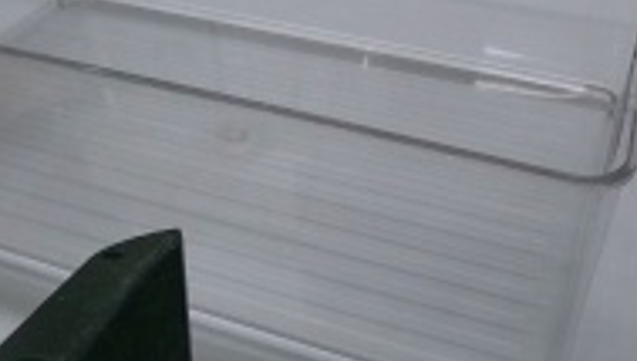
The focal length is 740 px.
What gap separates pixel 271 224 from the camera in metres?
0.173

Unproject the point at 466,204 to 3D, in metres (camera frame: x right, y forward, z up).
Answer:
(0.030, 0.145, -0.005)

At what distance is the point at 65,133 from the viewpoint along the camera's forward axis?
182mm

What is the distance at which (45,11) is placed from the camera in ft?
1.130

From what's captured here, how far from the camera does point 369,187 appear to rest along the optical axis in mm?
153

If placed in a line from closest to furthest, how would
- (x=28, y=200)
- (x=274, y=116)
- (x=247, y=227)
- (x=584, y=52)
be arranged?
1. (x=274, y=116)
2. (x=247, y=227)
3. (x=28, y=200)
4. (x=584, y=52)

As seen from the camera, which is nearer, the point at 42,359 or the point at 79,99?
the point at 42,359

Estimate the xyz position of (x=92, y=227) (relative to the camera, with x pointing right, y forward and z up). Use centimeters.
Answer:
(-6.0, 20.2, -1.3)

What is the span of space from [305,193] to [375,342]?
0.155 ft

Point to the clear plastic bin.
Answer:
(220, 140)

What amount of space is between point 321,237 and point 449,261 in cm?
3.0

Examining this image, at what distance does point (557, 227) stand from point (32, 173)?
0.441 ft

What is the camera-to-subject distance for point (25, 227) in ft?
0.715

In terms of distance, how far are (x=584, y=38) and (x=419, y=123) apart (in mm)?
75

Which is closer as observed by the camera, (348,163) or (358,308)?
(348,163)

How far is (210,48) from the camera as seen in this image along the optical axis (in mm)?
314

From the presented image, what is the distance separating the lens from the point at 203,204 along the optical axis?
17.8 cm

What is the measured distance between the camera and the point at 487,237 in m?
0.149
